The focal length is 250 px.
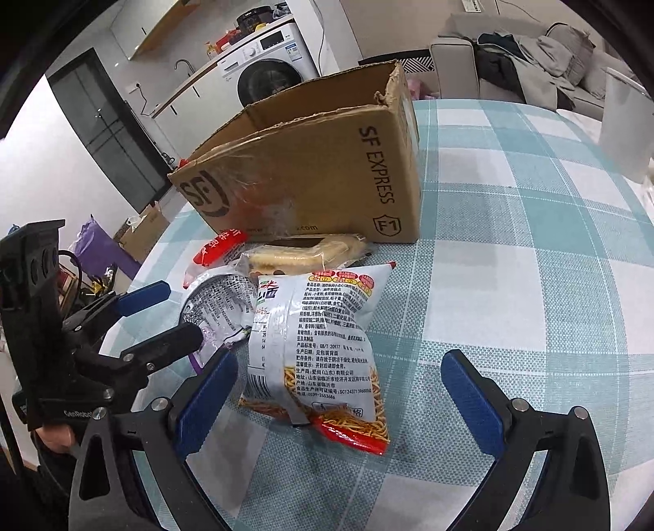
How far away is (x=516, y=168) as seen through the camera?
0.192 metres

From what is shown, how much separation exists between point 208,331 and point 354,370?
108mm

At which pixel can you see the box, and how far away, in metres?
[327, 172], 0.141 metres

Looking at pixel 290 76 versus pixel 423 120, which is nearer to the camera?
pixel 423 120

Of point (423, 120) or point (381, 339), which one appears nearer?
point (381, 339)

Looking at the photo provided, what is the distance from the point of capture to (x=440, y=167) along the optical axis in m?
0.223

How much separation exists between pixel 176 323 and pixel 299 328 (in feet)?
0.636

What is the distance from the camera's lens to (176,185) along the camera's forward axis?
185 millimetres

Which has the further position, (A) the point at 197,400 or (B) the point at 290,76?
(B) the point at 290,76

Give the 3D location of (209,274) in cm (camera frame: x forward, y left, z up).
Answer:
(15.5, 8.8, 0.5)

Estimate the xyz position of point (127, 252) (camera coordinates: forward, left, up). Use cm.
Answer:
(109.0, 125.6, 17.8)

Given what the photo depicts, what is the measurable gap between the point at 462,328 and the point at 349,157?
0.118m

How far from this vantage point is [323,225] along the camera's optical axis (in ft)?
0.610

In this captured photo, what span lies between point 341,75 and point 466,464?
0.338 m

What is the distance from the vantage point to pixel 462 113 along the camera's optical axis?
0.290m

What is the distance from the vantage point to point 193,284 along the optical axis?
0.154 m

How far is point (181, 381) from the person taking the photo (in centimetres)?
17.3

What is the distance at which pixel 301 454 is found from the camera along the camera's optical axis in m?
0.119

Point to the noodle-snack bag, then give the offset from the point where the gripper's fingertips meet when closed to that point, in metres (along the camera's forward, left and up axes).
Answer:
(323, 351), offset (-0.028, 0.007, 0.007)
